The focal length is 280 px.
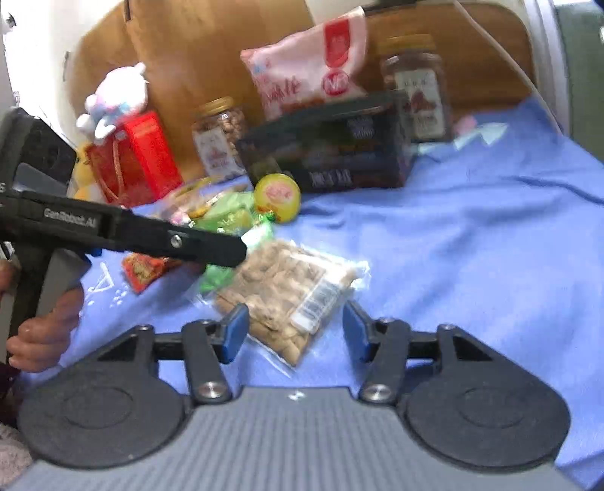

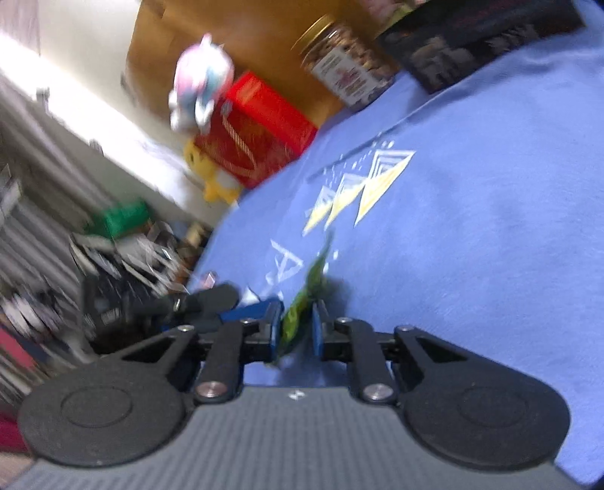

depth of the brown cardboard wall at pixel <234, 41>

I'd estimate 43.9 cm.

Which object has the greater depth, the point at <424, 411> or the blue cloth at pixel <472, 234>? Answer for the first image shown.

The blue cloth at pixel <472, 234> is more distant.

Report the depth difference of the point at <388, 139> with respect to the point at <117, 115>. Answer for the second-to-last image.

Just about -22.0 cm.

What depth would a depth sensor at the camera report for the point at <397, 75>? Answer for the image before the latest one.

Roughly 29.5 cm from the viewpoint.

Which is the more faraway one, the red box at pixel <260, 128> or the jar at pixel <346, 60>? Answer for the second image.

The more distant is the red box.

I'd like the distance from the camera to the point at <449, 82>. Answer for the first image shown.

I'd say 34.0 cm.

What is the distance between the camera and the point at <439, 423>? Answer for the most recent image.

Depth: 4.1 cm.

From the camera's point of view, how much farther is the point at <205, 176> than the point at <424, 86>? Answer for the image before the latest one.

About 31.2 cm further away.

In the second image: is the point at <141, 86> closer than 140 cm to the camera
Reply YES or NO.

YES.

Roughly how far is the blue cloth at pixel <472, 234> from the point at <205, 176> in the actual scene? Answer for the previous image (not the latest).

56.0 cm or so.

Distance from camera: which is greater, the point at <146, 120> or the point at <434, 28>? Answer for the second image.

I'd go with the point at <146, 120>.

